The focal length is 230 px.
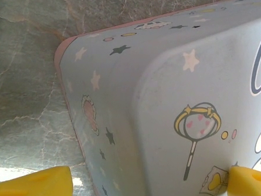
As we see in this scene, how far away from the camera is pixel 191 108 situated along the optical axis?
0.066 meters

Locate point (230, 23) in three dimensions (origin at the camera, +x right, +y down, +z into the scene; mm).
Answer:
(33, -25, 74)

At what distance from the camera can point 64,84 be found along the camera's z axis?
0.357ft

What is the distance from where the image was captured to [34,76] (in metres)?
0.111

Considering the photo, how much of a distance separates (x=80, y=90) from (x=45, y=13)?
0.045 meters

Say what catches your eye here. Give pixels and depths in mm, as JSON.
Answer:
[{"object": "printed lid", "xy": [242, 97], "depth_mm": 79}]

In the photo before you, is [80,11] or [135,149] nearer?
[135,149]

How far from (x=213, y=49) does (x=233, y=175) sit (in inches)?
2.01

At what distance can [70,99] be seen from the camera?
110mm

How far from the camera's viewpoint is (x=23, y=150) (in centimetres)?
11.8

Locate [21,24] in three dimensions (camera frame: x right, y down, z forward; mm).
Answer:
(-47, -32, 102)

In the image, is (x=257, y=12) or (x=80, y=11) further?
(x=80, y=11)

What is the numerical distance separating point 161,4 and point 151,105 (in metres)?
0.101

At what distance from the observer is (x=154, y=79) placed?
0.056 meters

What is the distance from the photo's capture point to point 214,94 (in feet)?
0.230

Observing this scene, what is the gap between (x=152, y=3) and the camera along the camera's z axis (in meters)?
0.135

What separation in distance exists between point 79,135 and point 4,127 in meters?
0.034

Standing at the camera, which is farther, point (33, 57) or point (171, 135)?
point (33, 57)
